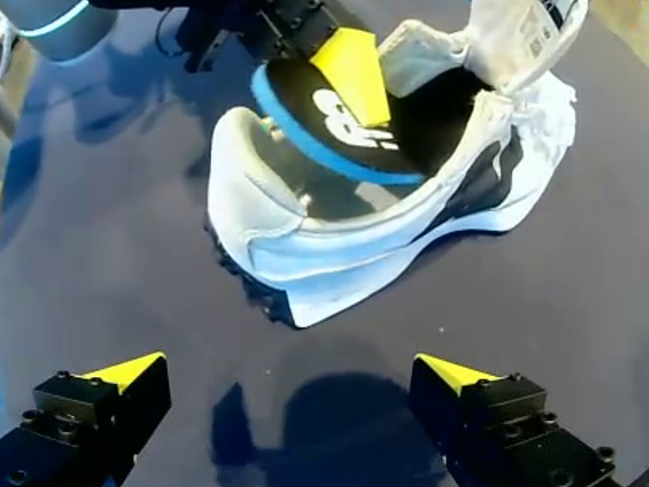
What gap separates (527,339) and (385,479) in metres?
0.12

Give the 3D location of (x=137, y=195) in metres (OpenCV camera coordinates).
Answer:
(-0.148, -0.038, 0.239)

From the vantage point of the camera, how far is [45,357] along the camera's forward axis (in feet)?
0.62

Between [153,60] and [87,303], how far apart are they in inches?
10.86

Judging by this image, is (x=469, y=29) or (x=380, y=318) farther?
(x=380, y=318)

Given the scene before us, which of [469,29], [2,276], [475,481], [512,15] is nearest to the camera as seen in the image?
[475,481]

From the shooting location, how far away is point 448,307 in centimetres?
20.1

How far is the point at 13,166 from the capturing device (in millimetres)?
266

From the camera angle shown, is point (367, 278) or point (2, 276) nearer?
point (367, 278)

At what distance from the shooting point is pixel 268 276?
0.14 m

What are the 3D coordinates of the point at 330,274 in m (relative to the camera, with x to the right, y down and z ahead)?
(0.003, 0.016, 0.168)

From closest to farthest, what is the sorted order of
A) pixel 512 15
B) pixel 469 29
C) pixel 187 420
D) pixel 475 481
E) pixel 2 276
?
1. pixel 475 481
2. pixel 512 15
3. pixel 469 29
4. pixel 187 420
5. pixel 2 276

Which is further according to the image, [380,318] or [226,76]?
[226,76]

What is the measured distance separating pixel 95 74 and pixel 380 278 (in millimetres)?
406

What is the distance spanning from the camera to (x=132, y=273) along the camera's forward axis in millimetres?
215

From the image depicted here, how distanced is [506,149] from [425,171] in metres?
0.08

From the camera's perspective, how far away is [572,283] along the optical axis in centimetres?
20.1

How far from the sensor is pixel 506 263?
0.21 m

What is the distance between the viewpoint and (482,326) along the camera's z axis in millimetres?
195

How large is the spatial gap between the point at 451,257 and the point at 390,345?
7.0 centimetres

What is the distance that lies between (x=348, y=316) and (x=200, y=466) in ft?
0.44

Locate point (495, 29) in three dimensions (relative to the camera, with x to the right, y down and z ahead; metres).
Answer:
(0.090, -0.107, 0.132)

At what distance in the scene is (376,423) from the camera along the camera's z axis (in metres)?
0.18
